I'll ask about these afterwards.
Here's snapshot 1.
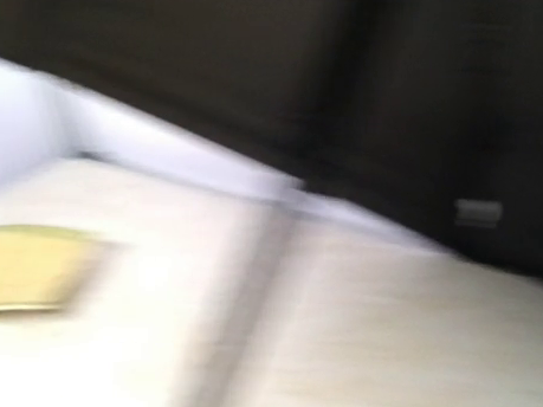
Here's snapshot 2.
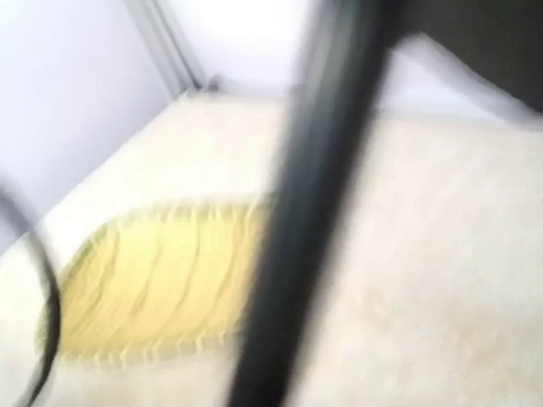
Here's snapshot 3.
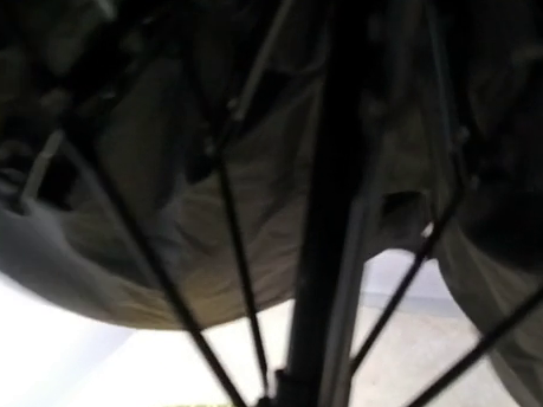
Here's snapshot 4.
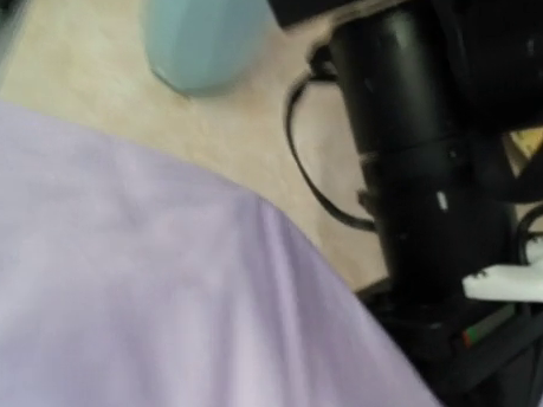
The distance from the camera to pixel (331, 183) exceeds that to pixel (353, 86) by 172 mm.
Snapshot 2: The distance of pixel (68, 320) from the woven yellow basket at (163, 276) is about 91 mm.
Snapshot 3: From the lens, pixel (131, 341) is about 747 mm away.
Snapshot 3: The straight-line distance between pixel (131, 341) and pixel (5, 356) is 166 mm.
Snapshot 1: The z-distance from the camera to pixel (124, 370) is 481 mm.
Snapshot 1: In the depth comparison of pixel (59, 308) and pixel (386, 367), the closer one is pixel (386, 367).
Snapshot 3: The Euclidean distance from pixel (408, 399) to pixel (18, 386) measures 520 mm.
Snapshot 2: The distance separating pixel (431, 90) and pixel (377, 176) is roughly 121 mm.
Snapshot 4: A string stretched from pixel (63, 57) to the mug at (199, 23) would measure 109 mm.
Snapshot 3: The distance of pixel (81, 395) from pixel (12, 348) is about 124 mm.
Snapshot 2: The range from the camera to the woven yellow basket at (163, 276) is 511 mm.
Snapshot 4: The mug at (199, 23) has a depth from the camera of 336 mm.
